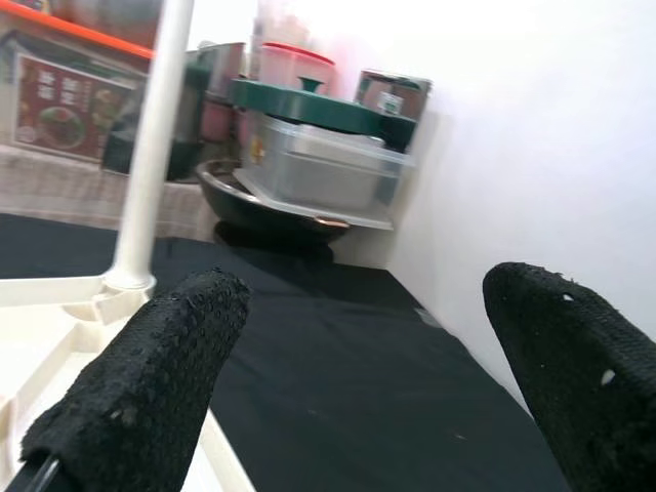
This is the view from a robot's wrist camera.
distance camera to the point at (612, 469) (centimetres): 6.3
distance camera to the point at (393, 131) (centimetres): 79.2
distance camera to the point at (158, 385) (centimetres): 6.2
